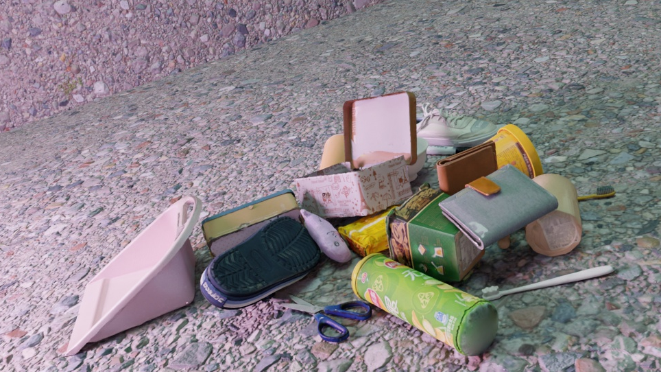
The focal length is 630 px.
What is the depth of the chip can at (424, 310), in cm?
82.2
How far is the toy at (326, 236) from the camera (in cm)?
102.7
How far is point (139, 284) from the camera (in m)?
0.977
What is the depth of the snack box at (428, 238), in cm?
91.4
